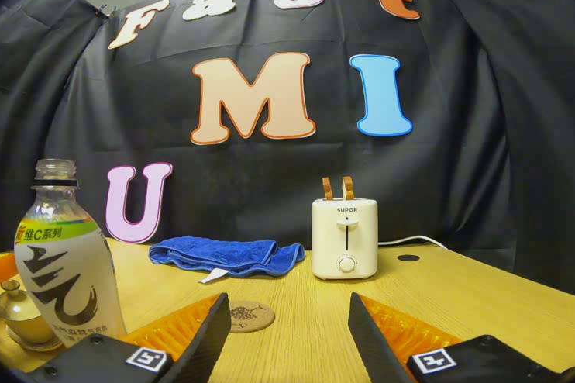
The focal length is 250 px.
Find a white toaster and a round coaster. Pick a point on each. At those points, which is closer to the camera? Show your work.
White toaster: pixel (343, 219), depth ≈ 43.0 cm
Round coaster: pixel (253, 315), depth ≈ 31.0 cm
Depths: 31.0 < 43.0
Closer: round coaster
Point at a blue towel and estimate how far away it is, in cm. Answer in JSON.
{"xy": [198, 253], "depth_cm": 55.5}
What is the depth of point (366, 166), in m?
0.669
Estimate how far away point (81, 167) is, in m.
0.678
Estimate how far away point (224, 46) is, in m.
0.692
